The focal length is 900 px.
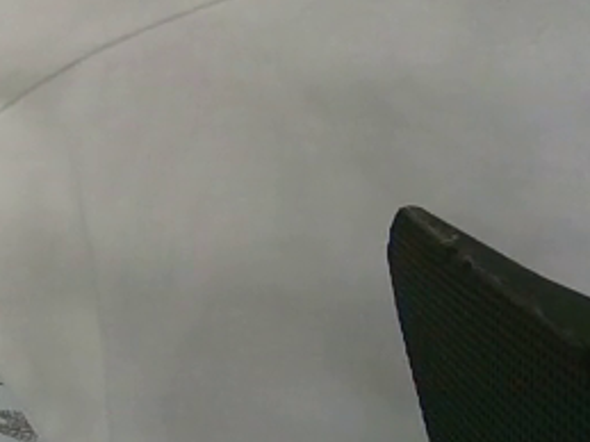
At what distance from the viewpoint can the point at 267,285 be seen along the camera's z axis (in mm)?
202

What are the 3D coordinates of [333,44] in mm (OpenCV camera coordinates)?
(8, -38, 192)

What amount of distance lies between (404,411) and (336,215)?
0.044 meters

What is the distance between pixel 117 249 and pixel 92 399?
0.121ft

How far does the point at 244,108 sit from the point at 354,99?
0.024m

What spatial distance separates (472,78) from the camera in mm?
189

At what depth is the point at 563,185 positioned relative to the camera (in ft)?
0.623

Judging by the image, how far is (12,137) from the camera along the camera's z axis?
206 mm

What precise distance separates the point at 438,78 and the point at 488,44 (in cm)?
1.2

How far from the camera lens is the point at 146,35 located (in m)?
0.197

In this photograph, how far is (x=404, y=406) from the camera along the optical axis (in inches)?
7.96

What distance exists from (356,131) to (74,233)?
7.0 cm

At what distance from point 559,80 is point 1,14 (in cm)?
12.4

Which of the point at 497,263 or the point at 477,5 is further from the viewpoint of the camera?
the point at 477,5

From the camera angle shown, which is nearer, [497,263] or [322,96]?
[497,263]

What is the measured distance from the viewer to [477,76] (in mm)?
189

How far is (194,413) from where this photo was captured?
21.0 centimetres

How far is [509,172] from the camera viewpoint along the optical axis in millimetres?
191

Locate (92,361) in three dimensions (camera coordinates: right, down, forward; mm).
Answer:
(-48, 33, 212)

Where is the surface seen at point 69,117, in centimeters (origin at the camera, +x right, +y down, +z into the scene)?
(-5.2, -2.4, 20.3)
